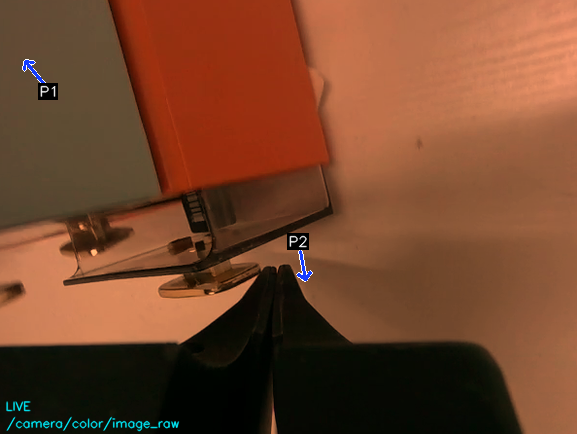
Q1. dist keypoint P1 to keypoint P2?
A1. 4.9 inches

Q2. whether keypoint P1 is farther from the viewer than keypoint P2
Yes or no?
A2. no

